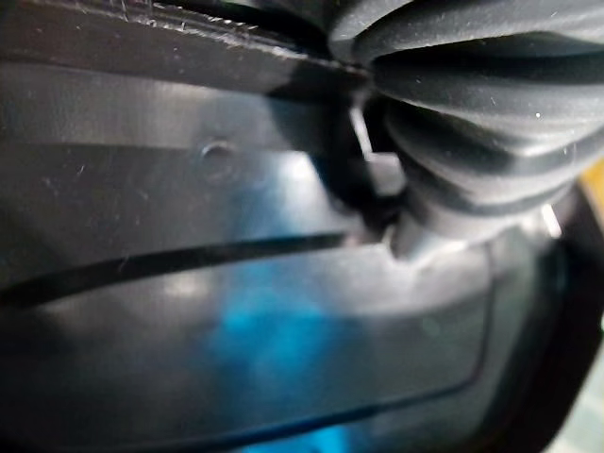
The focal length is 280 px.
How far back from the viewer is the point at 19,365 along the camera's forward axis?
67 millimetres

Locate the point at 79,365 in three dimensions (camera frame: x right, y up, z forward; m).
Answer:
(-0.059, -0.033, 0.072)

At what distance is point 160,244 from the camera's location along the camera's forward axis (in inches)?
3.02

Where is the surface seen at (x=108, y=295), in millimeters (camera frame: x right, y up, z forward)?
(-52, -16, 74)

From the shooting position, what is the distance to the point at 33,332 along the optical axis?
6.8 cm

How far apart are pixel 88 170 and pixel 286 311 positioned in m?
0.065

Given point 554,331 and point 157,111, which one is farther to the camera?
point 554,331

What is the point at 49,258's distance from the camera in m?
0.069

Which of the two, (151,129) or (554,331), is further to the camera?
(554,331)

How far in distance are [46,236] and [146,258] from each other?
0.022 metres

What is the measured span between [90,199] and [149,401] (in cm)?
5.7

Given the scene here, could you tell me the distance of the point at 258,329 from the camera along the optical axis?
0.088 m

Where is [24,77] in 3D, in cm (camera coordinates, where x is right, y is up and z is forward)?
(-6.2, 3.4, 6.1)

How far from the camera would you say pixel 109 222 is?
0.073 meters

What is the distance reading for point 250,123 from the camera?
0.263 ft

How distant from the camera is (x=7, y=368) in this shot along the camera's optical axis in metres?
0.066

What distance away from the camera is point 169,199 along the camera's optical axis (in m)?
0.076

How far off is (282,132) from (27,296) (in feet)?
0.250

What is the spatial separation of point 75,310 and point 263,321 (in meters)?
0.048

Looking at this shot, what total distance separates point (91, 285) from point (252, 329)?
0.044m

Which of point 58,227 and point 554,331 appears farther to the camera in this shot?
point 554,331
